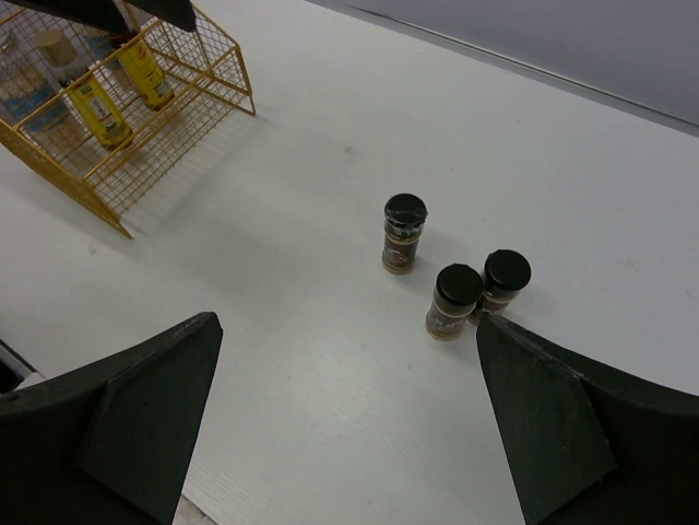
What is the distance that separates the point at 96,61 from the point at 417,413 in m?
0.590

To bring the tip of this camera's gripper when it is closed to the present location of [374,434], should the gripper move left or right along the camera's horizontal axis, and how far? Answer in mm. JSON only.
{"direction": "right", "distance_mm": 28}

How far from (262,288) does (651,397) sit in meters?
0.452

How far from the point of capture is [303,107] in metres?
0.638

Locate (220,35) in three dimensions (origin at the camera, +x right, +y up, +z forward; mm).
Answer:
(-212, 381, 722)

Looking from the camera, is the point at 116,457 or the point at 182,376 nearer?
the point at 116,457

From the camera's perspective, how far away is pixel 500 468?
0.398 meters

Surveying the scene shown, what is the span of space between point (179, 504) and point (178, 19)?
41.1 centimetres

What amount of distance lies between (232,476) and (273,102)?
0.504 m

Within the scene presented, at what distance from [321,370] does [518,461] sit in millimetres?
352

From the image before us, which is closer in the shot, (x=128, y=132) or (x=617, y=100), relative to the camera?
(x=128, y=132)

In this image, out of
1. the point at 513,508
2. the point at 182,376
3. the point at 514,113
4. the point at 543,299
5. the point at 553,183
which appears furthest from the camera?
the point at 514,113

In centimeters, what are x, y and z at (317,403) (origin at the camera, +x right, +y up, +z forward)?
(-2.9, -14.4, 43.5)

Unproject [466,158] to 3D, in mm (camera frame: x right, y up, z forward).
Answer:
(163, 138, 576)

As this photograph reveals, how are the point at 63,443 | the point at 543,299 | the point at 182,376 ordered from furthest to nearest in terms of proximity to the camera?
1. the point at 543,299
2. the point at 182,376
3. the point at 63,443

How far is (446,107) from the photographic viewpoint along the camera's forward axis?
623mm

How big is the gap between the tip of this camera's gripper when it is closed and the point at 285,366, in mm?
326

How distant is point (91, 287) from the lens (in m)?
0.513

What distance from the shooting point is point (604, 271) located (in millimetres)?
488

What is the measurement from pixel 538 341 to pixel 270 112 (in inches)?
23.64

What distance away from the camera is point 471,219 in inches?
20.86

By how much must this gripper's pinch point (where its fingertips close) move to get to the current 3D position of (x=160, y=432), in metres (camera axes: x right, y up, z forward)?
(-0.045, -0.021, -0.045)

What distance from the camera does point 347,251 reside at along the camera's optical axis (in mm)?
517

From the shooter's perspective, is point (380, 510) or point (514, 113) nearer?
point (380, 510)

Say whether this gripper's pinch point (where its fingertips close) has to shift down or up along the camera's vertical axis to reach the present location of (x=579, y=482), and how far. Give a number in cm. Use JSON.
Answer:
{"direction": "down", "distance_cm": 2.2}

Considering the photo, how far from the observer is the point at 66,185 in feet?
1.764

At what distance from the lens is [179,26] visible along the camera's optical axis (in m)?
0.303
